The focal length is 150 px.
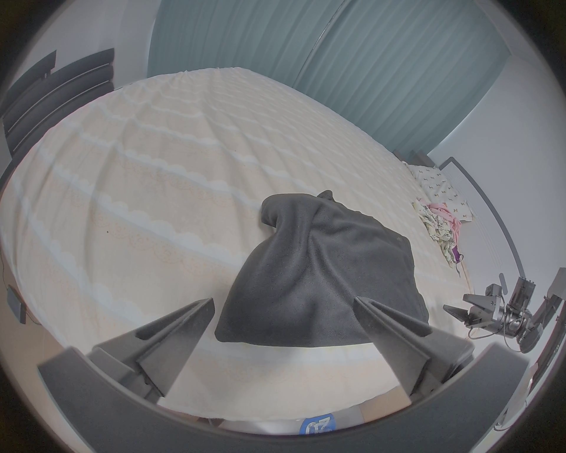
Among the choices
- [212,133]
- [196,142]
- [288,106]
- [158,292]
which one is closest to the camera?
[158,292]

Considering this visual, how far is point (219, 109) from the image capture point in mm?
281

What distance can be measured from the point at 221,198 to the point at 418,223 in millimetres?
644

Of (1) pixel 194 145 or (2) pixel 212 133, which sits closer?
(1) pixel 194 145

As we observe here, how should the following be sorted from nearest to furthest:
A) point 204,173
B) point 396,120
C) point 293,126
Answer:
point 204,173 < point 293,126 < point 396,120

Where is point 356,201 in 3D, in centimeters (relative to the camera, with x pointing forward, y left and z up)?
(30.1, -15.7, 5.2)

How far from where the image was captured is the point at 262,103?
1.334ft

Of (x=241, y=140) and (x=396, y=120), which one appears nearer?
(x=241, y=140)

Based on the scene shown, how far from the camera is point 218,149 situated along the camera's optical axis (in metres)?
0.207

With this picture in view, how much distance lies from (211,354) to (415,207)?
2.556 feet

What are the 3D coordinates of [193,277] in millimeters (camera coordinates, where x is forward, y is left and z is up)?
(115, 75, -43)

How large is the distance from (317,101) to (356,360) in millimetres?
1329

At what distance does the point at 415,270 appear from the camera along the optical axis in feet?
0.938

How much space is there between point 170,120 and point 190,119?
0.037 metres

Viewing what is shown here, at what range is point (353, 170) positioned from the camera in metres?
0.391

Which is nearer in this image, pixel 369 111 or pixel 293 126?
pixel 293 126

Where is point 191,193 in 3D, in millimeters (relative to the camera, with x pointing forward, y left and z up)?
(153, 100, 36)

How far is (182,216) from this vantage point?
5.38 inches

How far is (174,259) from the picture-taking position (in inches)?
4.51

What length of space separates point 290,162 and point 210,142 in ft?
0.459

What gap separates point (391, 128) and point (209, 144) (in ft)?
6.069

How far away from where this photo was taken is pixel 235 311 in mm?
107

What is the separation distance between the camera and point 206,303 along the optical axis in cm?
8.0
